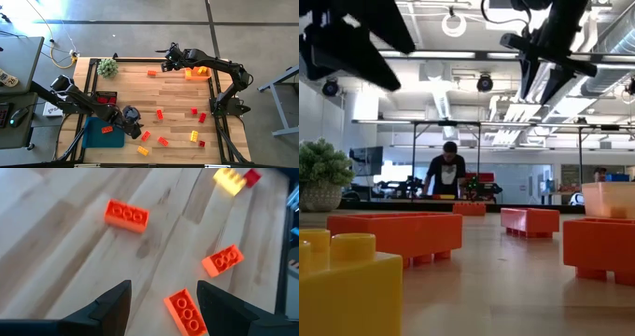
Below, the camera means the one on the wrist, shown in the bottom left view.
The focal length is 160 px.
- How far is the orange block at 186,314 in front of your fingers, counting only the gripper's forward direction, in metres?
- about 0.087 metres
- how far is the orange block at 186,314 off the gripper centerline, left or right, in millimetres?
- right by 36 millimetres
